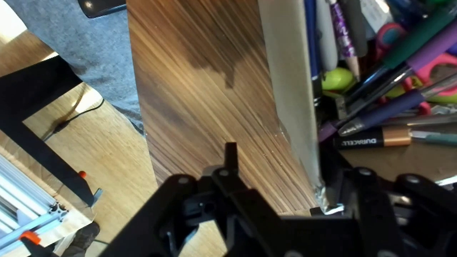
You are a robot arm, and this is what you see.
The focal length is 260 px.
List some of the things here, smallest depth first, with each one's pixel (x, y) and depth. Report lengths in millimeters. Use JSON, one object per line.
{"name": "green pen", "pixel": [443, 14], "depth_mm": 131}
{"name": "lime green plastic object", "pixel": [443, 15], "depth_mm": 131}
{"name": "blue pen", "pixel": [315, 76], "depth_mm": 150}
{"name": "pink scissors", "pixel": [387, 35], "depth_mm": 150}
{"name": "purple pen", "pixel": [343, 40], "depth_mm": 151}
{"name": "green pen", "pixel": [432, 137], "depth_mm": 162}
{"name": "lime green plastic object", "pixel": [339, 78], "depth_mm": 164}
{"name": "Duracell battery", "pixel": [377, 136], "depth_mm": 168}

